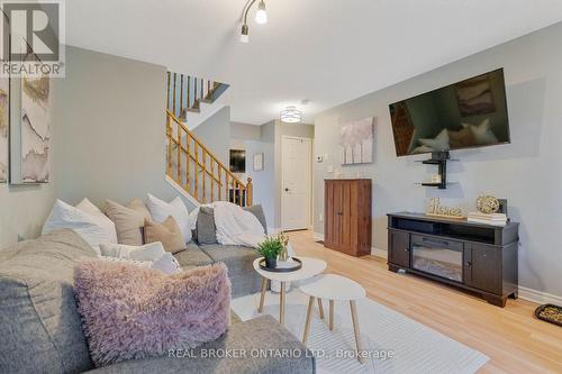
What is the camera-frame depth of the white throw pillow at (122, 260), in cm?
121.5
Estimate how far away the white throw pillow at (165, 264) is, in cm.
121.2
